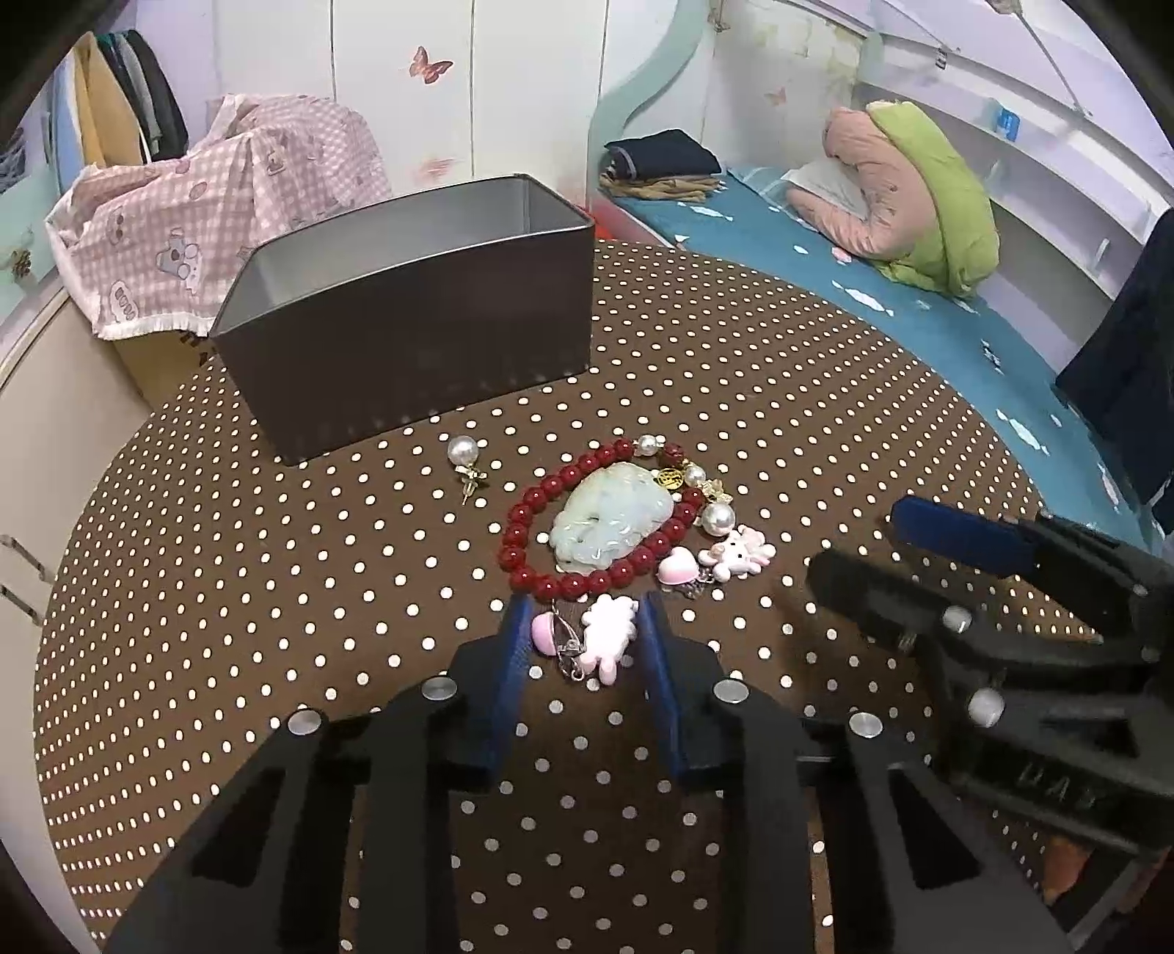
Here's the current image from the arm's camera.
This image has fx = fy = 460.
[request] Should a claim that the open grey tin box seen at [411, 308] takes up less space than the pale green jade pendant be corrected?
[reply] yes
[request] Reading the photo as a north-up map, which of the pearl earring or the pink charm keychain would you reach first when walking in from its southern edge?
[reply] the pink charm keychain
